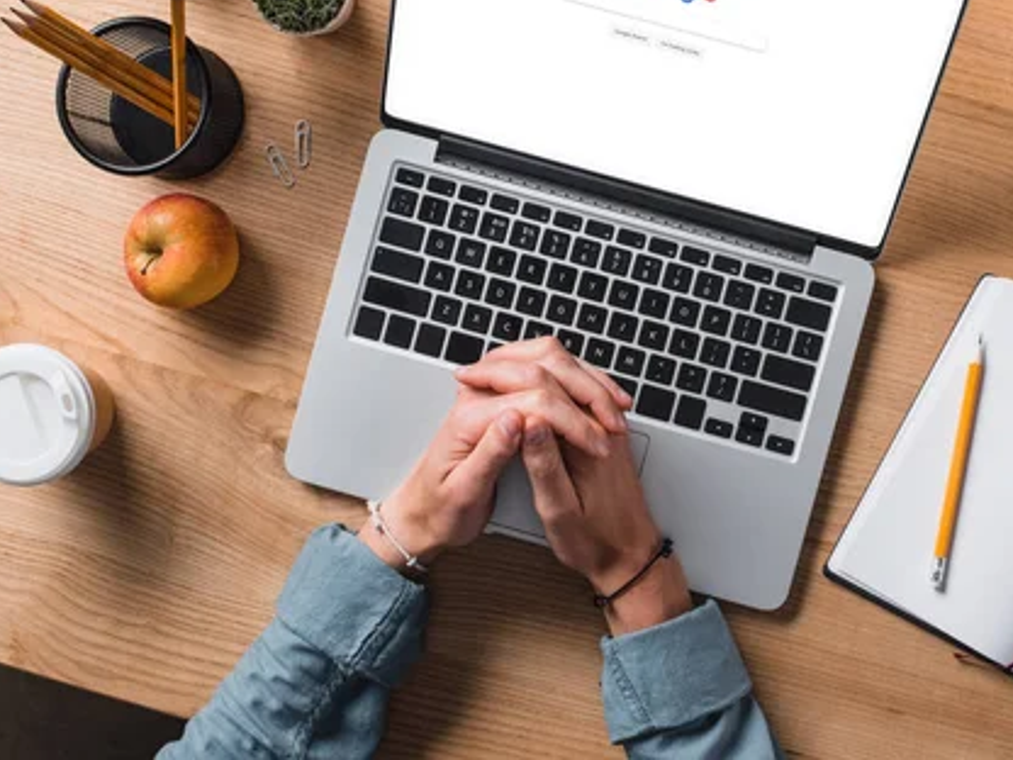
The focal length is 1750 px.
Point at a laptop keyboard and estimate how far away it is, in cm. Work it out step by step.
Pixel: (600, 303)
Opposite edges: (376, 239), (814, 366)
Apparent size = sqrt((814 - 376)^2 + (366 - 239)^2) = 456 px
Real size ≈ 27.5 cm
Distance from the camera = focal length * real size / apparent size = 1750 * 27.5 / 456 = 105.5 cm
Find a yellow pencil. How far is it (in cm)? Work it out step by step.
Pixel: (958, 466)
Opposite edges: (936, 588), (982, 337)
Apparent size = sqrt((982 - 936)^2 + (588 - 337)^2) = 255 px
Real size ≈ 15.6 cm
Distance from the camera = focal length * real size / apparent size = 1750 * 15.6 / 255 = 107.1 cm
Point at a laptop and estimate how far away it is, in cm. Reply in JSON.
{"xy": [629, 188], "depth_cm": 105.1}
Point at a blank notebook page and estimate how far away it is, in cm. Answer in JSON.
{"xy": [1009, 473], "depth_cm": 107.4}
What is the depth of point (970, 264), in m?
1.095
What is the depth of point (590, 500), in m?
1.030
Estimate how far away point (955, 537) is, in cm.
107.3
